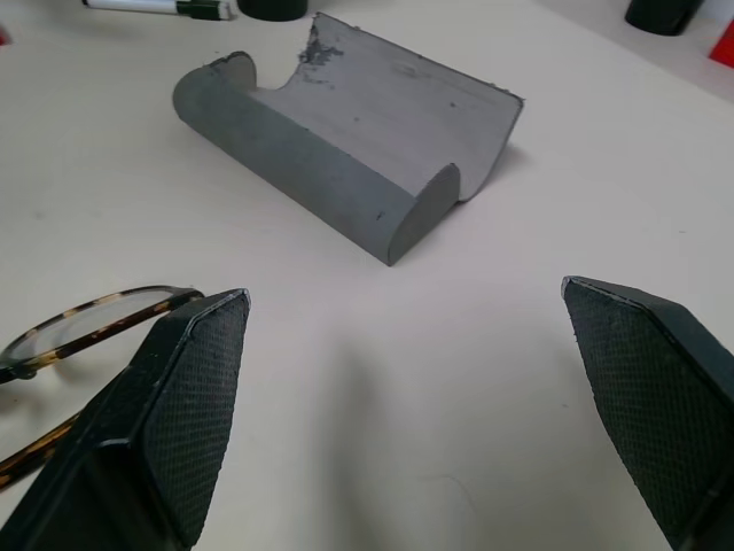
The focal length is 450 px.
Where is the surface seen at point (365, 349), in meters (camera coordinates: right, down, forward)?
(0.001, 0.028, 0.169)

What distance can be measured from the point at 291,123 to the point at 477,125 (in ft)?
0.330

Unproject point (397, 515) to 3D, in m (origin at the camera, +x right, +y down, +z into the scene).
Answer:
(0.010, 0.071, 0.132)

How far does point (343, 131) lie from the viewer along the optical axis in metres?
0.270

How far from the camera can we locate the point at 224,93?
0.728 feet

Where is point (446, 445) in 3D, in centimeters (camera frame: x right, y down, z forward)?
(2.8, 5.6, 14.7)

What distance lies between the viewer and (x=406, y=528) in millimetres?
130

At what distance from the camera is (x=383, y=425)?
0.150m

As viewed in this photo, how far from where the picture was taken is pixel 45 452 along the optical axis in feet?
0.439

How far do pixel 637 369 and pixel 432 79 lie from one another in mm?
213

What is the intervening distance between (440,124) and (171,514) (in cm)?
23.5

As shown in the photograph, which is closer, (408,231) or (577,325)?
(577,325)

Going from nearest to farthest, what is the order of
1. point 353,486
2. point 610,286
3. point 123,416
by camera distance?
1. point 123,416
2. point 610,286
3. point 353,486

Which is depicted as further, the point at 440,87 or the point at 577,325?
the point at 440,87

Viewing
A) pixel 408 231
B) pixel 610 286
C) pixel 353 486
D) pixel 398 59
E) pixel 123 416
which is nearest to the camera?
pixel 123 416

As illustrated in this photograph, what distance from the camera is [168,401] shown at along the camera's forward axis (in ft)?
0.202

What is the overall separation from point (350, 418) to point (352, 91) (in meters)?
0.206

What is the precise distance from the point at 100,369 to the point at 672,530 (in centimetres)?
16.3

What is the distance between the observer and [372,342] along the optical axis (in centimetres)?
17.1

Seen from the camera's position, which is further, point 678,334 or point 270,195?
point 270,195

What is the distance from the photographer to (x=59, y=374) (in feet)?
0.501

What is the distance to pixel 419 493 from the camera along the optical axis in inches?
5.39

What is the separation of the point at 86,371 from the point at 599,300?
158 millimetres
